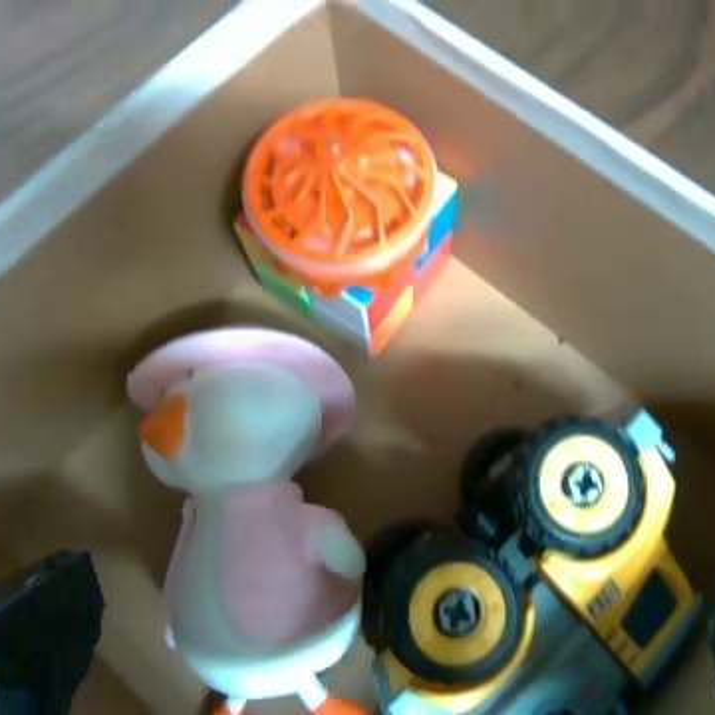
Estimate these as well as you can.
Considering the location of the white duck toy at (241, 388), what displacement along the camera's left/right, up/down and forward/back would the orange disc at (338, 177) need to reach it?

0.027 m left; 0.053 m down; 0.012 m forward

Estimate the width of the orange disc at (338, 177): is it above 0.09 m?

no

